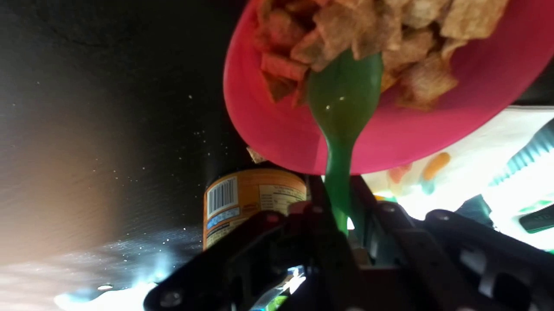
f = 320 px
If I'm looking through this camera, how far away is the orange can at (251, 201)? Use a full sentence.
The photo places the orange can at (251, 201) at a depth of 21.3 cm.

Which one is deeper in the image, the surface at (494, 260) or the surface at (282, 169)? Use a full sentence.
Comparing how far the surface at (282, 169) and the surface at (494, 260) are from the camera, the farther is the surface at (282, 169).

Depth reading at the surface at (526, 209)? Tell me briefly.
The surface at (526, 209) sits 28.4 cm from the camera.

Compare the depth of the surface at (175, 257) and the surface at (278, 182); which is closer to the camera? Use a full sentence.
Of the surface at (175, 257) and the surface at (278, 182), the one in front from the camera's view is the surface at (278, 182).

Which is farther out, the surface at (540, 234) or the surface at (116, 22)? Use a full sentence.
Checking the surface at (540, 234) against the surface at (116, 22), the farther from the camera turns out to be the surface at (540, 234).

